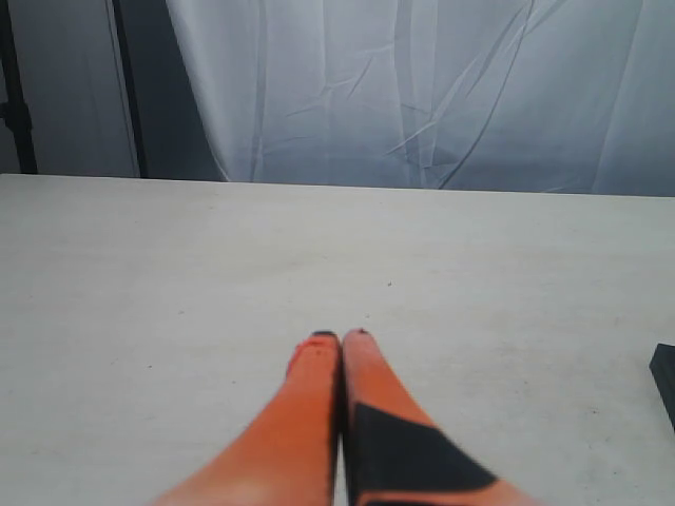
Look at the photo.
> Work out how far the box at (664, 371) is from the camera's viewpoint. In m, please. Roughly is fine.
0.38 m
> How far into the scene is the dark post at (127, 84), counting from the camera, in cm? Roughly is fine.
103 cm
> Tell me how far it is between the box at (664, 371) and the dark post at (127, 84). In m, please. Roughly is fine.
1.00 m
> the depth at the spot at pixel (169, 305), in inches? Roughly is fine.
18 in
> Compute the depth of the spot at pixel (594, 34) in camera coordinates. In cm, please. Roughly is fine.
69 cm
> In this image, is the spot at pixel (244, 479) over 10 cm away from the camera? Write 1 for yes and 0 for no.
0
